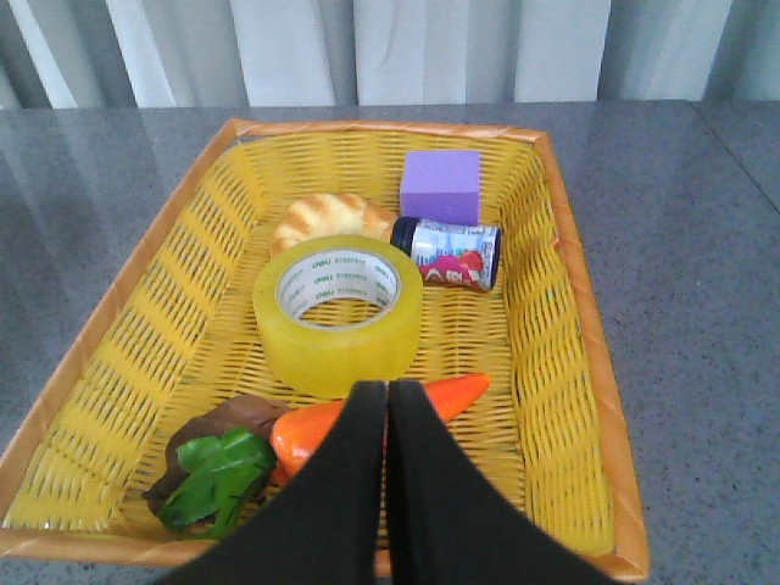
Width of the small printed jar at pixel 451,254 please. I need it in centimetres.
4 centimetres
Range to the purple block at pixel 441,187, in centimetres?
45 centimetres
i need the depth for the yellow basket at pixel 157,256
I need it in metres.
0.39 metres
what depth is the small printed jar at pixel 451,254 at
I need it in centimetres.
42 centimetres
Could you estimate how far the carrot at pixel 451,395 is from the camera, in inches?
14 inches
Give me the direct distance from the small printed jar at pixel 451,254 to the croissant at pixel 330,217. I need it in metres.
0.10 metres
